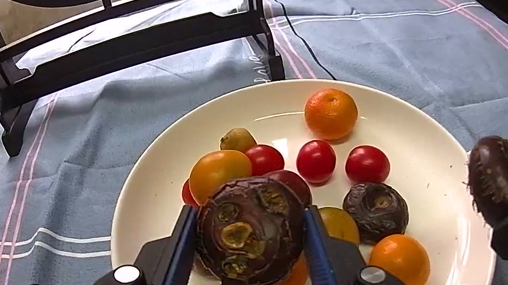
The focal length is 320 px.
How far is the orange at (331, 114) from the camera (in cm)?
25.6
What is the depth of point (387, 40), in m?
0.40
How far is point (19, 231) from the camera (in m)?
0.23
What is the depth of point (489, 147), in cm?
8.7
